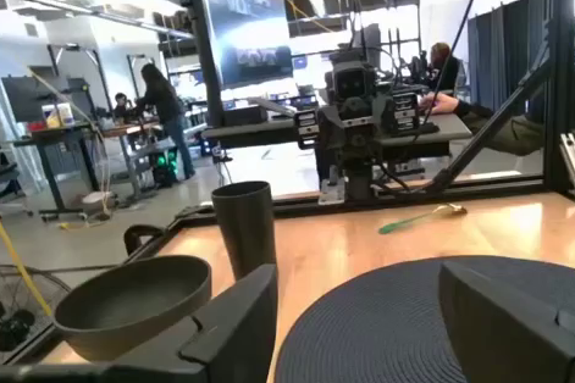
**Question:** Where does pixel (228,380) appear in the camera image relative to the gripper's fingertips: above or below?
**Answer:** below

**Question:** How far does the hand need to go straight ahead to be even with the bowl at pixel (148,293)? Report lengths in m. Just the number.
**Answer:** 0.298

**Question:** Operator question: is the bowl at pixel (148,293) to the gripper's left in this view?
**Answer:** yes

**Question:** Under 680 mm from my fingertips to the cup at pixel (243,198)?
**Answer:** yes

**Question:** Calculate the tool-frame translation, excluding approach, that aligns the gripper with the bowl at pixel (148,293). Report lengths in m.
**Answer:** left 0.208, down 0.194

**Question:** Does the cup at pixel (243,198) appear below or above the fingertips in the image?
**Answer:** above

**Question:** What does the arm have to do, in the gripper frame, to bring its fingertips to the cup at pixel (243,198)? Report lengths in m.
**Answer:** left 0.101, down 0.097, forward 0.356

